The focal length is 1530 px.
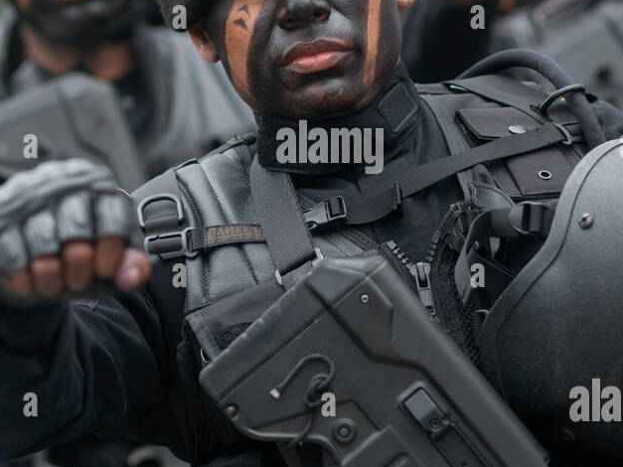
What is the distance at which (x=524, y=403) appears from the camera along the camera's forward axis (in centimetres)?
223

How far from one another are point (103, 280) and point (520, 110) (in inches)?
35.8

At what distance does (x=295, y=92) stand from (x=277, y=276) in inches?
11.8

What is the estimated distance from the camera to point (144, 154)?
4.03 m

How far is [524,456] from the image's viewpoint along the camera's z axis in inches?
83.9

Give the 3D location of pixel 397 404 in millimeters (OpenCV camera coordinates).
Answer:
(121, 240, 2154)

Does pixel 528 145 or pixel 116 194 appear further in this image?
pixel 528 145

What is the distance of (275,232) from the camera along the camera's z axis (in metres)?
2.38

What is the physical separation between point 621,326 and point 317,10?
2.22 feet

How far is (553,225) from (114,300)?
673 millimetres

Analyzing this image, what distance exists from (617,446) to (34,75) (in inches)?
103

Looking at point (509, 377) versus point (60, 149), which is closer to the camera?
point (509, 377)

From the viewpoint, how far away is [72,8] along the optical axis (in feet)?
13.5

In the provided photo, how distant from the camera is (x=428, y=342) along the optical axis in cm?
214

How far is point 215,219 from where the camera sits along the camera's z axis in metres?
2.43

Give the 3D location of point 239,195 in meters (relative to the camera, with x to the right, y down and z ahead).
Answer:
(-0.12, -0.06, 2.49)

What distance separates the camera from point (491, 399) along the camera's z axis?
7.03 ft

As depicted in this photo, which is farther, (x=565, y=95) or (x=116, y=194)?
(x=565, y=95)

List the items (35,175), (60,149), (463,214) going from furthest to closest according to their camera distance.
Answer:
(60,149), (463,214), (35,175)

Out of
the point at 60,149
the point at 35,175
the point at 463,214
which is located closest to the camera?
the point at 35,175

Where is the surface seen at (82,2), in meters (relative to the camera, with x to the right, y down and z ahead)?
(-0.61, -0.62, 4.11)

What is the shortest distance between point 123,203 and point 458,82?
3.14 feet

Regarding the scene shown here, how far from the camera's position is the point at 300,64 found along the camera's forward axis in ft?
7.90
